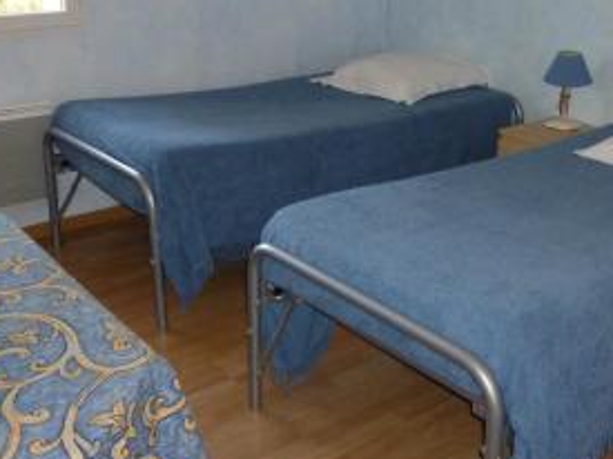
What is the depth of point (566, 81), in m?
3.646
